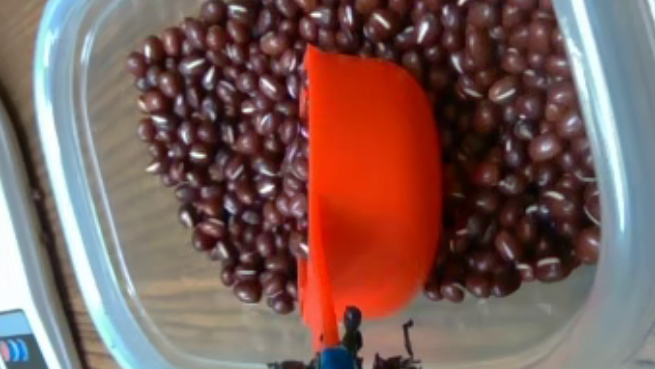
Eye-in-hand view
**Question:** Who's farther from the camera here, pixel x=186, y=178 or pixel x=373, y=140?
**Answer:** Pixel x=186, y=178 is farther.

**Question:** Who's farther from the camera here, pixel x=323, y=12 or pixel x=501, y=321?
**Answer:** Pixel x=501, y=321 is farther.

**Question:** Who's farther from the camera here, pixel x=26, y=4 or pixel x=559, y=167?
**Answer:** Pixel x=26, y=4 is farther.

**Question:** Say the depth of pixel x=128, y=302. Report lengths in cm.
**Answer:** 18.0 cm from the camera.

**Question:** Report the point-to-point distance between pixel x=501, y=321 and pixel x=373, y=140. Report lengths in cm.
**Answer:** 8.4 cm or so.

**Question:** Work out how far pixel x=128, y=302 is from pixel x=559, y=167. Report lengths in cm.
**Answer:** Looks like 12.2 cm.

